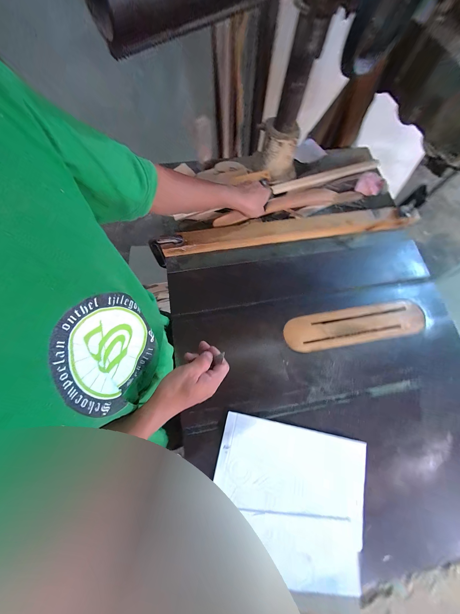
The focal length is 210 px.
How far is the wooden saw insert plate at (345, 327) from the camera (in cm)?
56.1
